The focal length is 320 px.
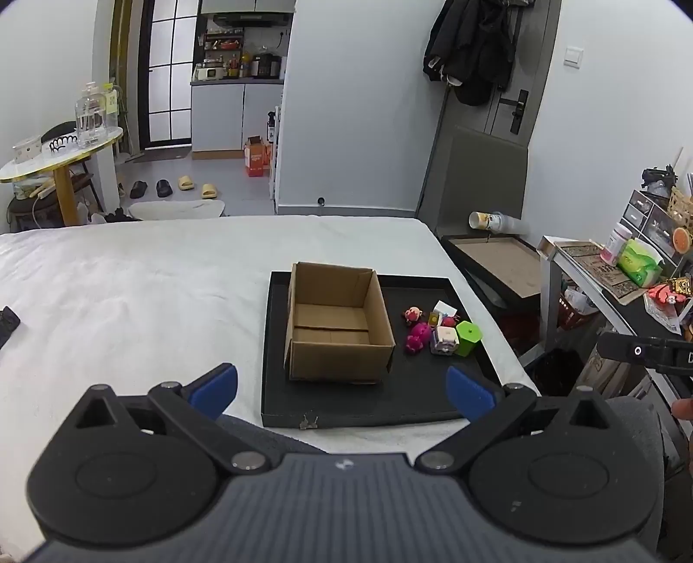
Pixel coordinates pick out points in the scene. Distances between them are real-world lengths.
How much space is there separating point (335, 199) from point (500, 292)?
1305 millimetres

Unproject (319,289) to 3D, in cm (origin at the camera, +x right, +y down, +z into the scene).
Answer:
(-4.2, -0.1, 58.5)

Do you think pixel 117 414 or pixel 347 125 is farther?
pixel 347 125

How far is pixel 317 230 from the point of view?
863 millimetres

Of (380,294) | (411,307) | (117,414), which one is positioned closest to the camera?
(117,414)

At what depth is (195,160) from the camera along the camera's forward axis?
242.9 centimetres

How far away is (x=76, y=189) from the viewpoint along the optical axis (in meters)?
1.106

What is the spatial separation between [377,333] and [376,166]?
1.473 metres

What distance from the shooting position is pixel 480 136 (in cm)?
93.8

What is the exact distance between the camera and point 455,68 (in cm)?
111.4

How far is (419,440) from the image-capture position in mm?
425

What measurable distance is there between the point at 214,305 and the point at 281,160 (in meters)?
1.308

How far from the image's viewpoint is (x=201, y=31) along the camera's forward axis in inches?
79.83

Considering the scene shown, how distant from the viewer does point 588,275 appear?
456 millimetres

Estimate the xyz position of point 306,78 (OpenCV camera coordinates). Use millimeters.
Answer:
(-187, -1083, 1394)

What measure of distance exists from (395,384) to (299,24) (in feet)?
5.447

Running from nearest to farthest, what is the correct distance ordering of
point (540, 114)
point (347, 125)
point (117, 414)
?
1. point (117, 414)
2. point (540, 114)
3. point (347, 125)

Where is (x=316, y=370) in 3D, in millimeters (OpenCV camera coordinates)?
(-38, 113, 447)

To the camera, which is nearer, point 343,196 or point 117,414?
point 117,414

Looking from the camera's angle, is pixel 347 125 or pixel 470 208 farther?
pixel 347 125

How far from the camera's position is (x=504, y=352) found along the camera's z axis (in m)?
0.580

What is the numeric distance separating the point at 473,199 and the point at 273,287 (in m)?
0.769

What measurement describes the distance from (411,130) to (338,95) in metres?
0.459
